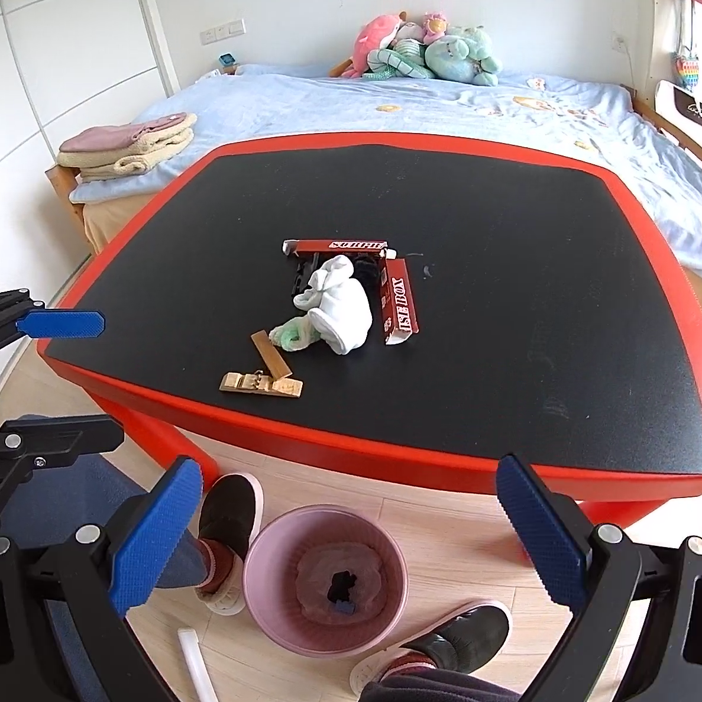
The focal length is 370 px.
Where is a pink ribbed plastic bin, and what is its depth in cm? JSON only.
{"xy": [282, 543], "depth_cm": 47.5}
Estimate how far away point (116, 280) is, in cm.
35.9
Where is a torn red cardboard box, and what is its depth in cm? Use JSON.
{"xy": [400, 324], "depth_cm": 24.6}
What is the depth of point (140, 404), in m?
0.272
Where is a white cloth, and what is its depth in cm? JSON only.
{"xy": [335, 300], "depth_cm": 24.2}
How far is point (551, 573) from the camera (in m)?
0.067
